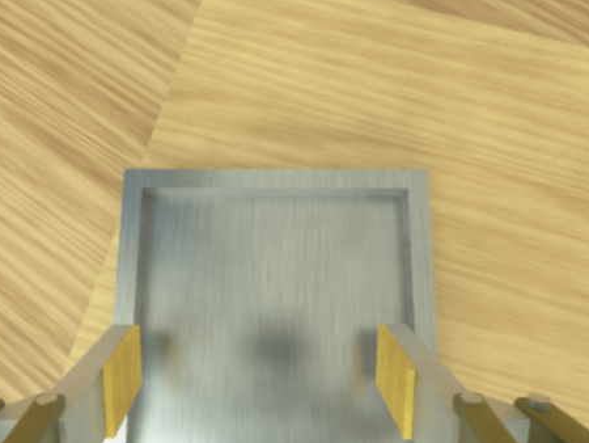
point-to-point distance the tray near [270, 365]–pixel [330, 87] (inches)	4.6
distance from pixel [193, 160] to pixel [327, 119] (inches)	2.3
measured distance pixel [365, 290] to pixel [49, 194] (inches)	5.3
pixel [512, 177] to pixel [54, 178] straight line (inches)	7.4
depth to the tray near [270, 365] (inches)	7.3
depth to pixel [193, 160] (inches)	8.1
